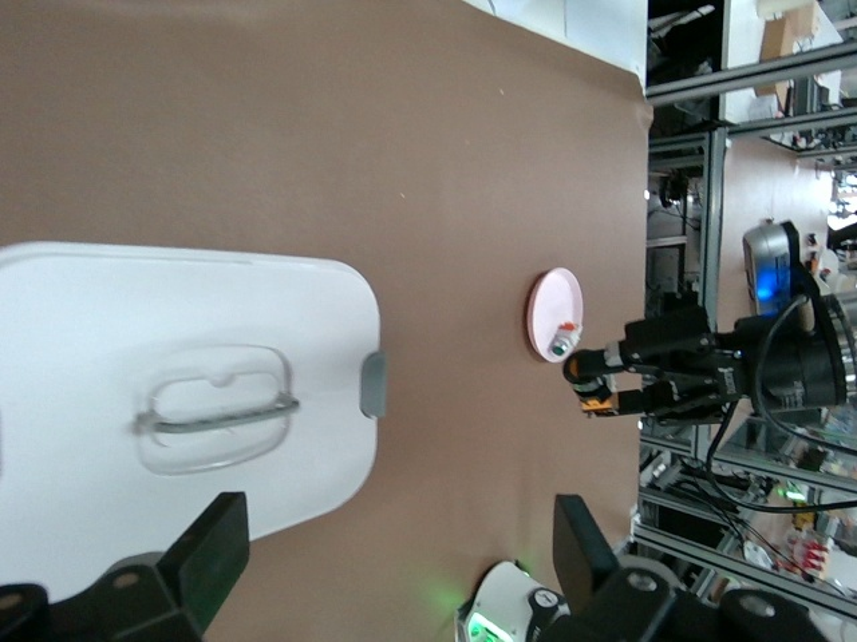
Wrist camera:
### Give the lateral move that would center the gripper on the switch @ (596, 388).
161 millimeters to the right, roughly.

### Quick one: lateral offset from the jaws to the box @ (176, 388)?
Probably 175 millimeters to the left.

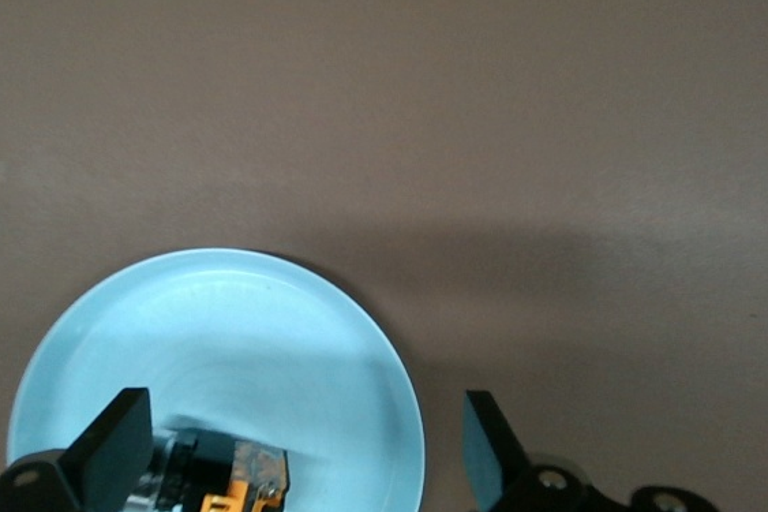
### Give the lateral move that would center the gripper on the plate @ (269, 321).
23 millimeters to the left, roughly.

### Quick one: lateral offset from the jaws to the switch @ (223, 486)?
Probably 38 millimeters to the left.

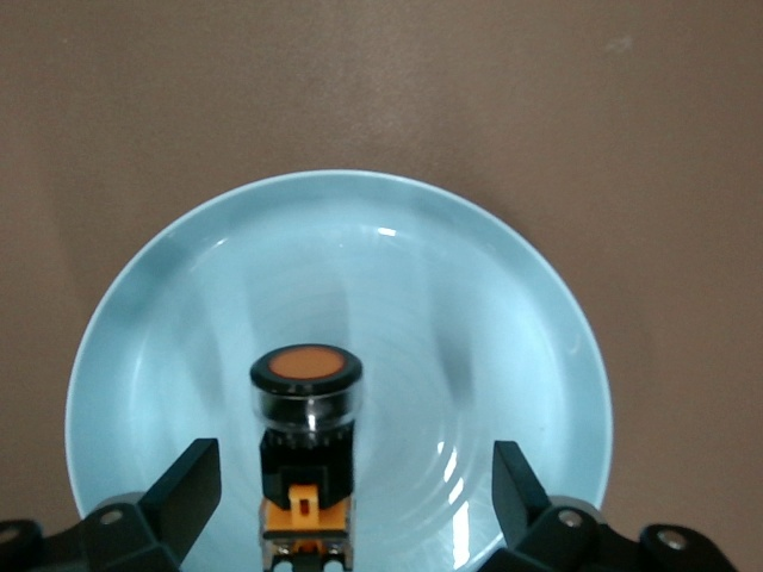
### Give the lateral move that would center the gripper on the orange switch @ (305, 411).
13 millimeters to the left, roughly.

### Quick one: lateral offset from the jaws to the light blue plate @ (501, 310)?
Probably 52 millimeters to the right.

